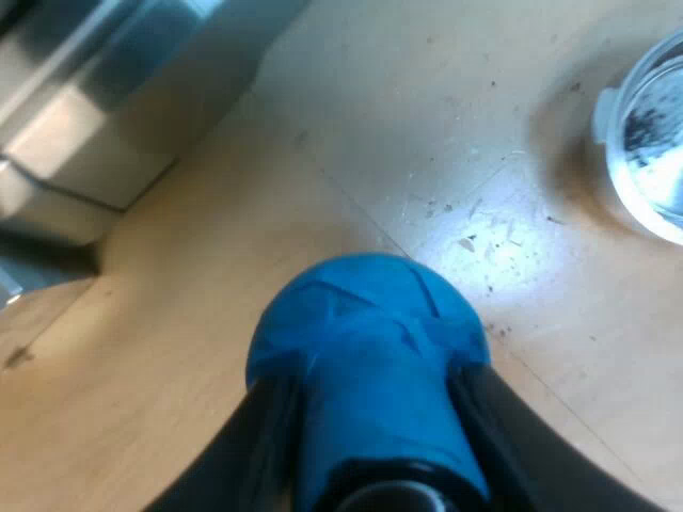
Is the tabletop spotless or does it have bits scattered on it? Scattered with small dark bits
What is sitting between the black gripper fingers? A rounded blue object
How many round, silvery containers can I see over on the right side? There is one.
distance from camera to the table at (151, 352)? 21.1 centimeters.
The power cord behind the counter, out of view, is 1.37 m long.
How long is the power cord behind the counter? 1.37 m
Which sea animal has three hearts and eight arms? The octopus
